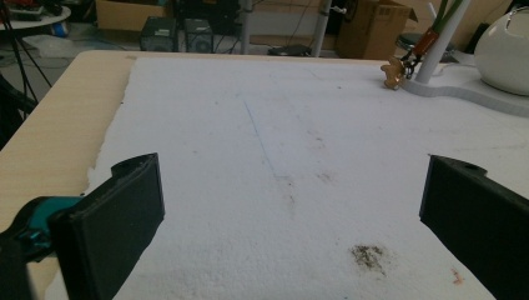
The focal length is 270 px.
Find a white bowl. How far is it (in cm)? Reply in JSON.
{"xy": [502, 48], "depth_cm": 39.0}
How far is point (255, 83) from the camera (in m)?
0.359
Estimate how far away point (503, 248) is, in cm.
6.4
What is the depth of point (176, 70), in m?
0.358
